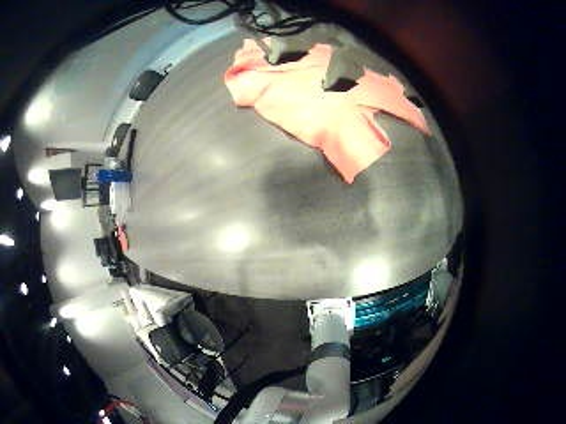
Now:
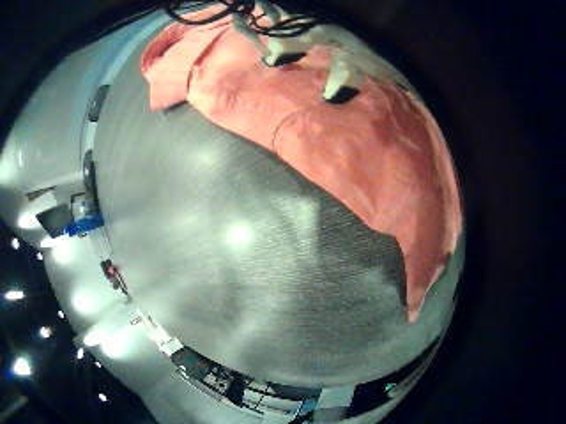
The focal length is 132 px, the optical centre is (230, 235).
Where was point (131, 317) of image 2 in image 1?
[114, 298]
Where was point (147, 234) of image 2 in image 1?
[206, 165]
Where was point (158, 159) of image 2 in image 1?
[232, 127]
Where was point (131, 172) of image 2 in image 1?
[205, 132]
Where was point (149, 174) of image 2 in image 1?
[223, 133]
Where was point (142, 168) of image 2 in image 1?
[217, 130]
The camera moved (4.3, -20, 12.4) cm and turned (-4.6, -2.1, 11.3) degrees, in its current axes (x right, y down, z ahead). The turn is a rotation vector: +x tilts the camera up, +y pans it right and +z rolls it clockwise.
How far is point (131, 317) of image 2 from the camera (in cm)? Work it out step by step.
Match in image 1: (114, 298)
Lens distortion: too large to triangulate
Depth ≈ 324.7 cm
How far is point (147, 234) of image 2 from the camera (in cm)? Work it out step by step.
Match in image 1: (206, 165)
Lens distortion: too large to triangulate
Depth ≈ 19.7 cm
